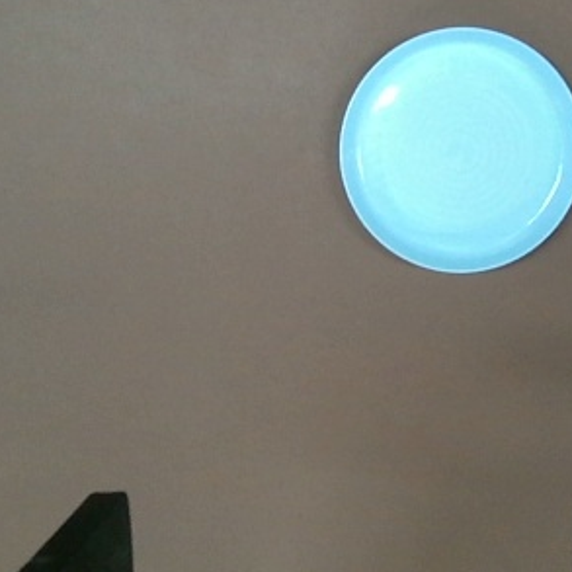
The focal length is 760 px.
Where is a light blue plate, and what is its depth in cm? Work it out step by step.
Location: (461, 151)
Edges: (461, 28), (461, 272)
Size in pixels = 272 - 28 = 244 px
Physical size ≈ 18.6 cm
Distance from the camera = focal length · physical size / size in pixels = 760 · 18.6 / 244 = 57.9 cm
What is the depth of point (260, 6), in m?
0.59
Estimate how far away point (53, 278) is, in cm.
63.5
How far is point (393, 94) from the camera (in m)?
0.59
